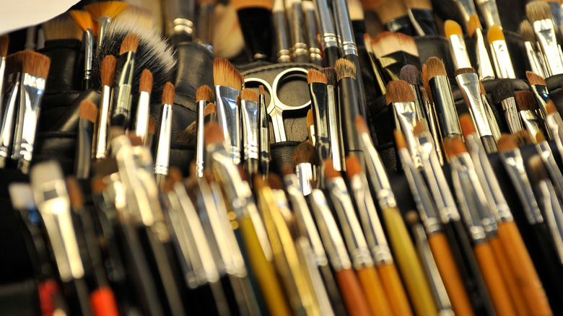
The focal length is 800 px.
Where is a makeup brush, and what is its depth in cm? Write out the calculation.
Pixel: (164, 135)
Edges: (160, 189), (169, 82)
Apparent size = √((169 − 160)² + (189 − 82)²) = 107 px
True size ≈ 4.5 cm
Distance = focal length × true size ÷ apparent size = 800 × 4.5 ÷ 107 = 33.6 cm
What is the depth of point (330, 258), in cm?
27.4
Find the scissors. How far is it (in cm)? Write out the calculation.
Pixel: (277, 102)
Edges: (278, 141), (280, 72)
Apparent size = √((280 − 278)² + (141 − 72)²) = 69 px
True size ≈ 3.4 cm
Distance = focal length × true size ÷ apparent size = 800 × 3.4 ÷ 69 = 39.4 cm
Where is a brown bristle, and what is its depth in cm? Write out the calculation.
Pixel: (74, 192)
Edges: (70, 176), (79, 208)
Apparent size = √((79 − 70)² + (208 − 176)²) = 33 px
True size ≈ 1.1 cm
Distance = focal length × true size ÷ apparent size = 800 × 1.1 ÷ 33 = 26.7 cm
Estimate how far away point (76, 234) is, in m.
0.266
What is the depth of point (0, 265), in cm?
28.6
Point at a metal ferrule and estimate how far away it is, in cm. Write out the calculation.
Pixel: (349, 224)
Edges: (333, 177), (364, 266)
Apparent size = √((364 − 333)² + (266 − 177)²) = 94 px
True size ≈ 3.3 cm
Distance = focal length × true size ÷ apparent size = 800 × 3.3 ÷ 94 = 28.1 cm
